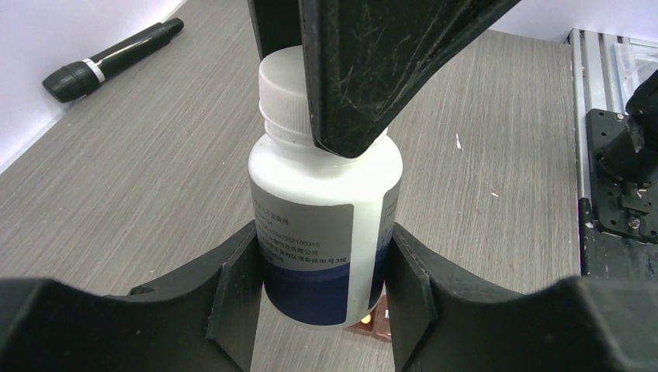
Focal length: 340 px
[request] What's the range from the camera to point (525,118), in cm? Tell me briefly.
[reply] Along the camera's viewing axis, point (525,118) is 48.1 centimetres out.
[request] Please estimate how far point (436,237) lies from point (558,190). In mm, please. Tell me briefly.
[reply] The real-world distance between point (436,237) and point (558,190) is approximately 175 millimetres.
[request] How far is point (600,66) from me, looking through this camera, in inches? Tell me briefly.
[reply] Point (600,66) appears at a camera distance of 21.2 inches.
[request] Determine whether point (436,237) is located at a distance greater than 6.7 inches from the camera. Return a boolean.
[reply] true
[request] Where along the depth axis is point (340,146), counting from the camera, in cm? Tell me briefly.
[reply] The estimated depth of point (340,146) from the camera is 7.7 centimetres.
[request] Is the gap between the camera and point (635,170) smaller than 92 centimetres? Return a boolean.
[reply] true
